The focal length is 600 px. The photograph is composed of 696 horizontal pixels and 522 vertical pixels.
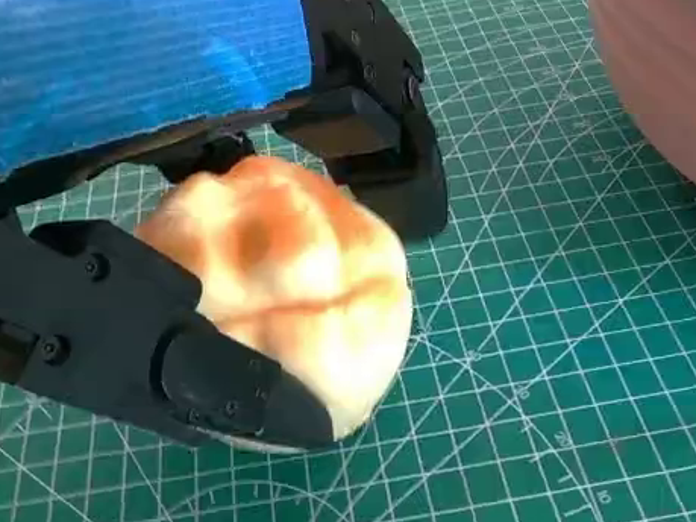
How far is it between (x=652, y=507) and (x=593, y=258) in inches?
2.86

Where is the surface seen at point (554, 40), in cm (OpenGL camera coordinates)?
(8.5, 9.1, -24.8)

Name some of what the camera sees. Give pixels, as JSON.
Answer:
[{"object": "roll", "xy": [284, 275]}]

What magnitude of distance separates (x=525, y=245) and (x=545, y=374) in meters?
0.044

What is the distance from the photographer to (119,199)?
21.3 cm

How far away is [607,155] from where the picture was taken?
0.208 metres

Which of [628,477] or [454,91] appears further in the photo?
[454,91]

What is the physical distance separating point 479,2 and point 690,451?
204mm

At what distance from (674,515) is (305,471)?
0.088m

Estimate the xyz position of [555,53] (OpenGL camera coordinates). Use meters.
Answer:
(0.084, 0.084, -0.243)

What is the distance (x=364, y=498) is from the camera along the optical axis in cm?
14.6

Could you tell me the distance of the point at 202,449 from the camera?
15.5cm

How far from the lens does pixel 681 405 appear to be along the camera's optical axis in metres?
0.155

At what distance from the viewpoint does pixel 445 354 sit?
168mm

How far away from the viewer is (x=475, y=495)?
0.475 ft

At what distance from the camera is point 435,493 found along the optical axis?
146 millimetres

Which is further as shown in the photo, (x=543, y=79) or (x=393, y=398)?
(x=543, y=79)
